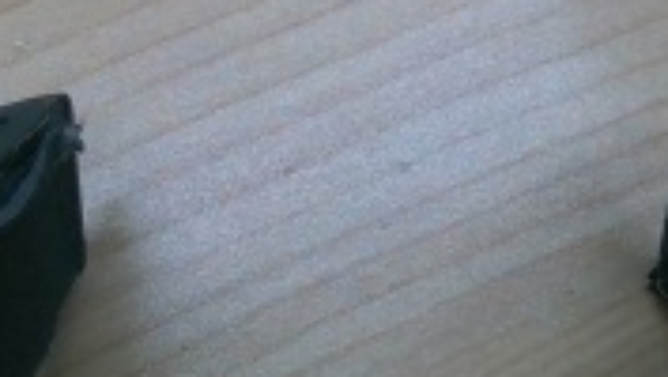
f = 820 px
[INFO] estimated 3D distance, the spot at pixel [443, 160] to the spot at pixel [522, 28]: 2.6 centimeters.
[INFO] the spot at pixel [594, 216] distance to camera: 11.8 centimeters.
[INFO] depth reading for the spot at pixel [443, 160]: 11.9 centimeters.
